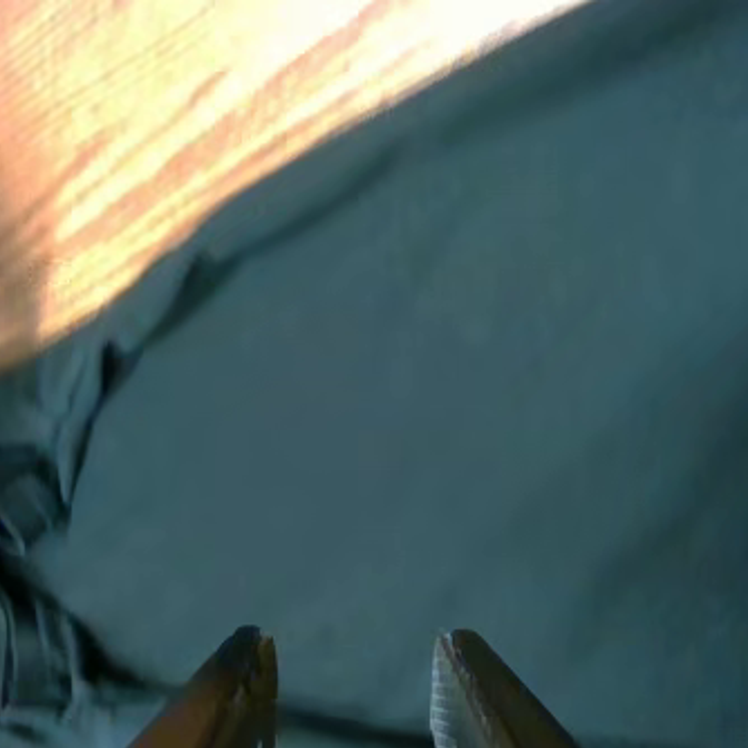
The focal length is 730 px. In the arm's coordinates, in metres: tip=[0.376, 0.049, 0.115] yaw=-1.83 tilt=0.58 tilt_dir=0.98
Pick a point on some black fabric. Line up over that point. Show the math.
Black fabric: at (590, 381)
Going straight down, the gripper lands at: (594, 435)
Offset right in the image ≈ -0.002 m
Offset up in the image ≈ 0.015 m
Image right, in the arm's axes = (cos(yaw), sin(yaw)) = (cos(-1.83), sin(-1.83)) = (-0.256, -0.967)
Image up, in the arm's axes = (-sin(yaw), cos(yaw)) = (0.967, -0.256)
Move = offset right × image right + offset up × image up = -0.002 × (-0.256, -0.967) + 0.015 × (0.967, -0.256) = (0.015, -0.002) m
Goal = tip + move = (0.376, 0.049) + (0.015, -0.002) = (0.391, 0.047) m
Length of the move = √(0.015² + (-0.002)²) = 0.015 m
Lined up already (within 0.02 m)? 0.015 < 0.02, so yes
